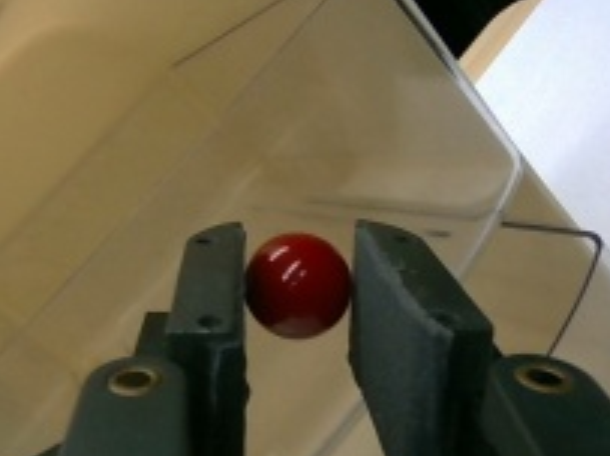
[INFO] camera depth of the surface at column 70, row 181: 242 mm
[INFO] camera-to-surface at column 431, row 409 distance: 69 mm
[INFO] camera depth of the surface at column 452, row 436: 69 mm
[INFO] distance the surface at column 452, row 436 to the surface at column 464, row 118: 95 mm
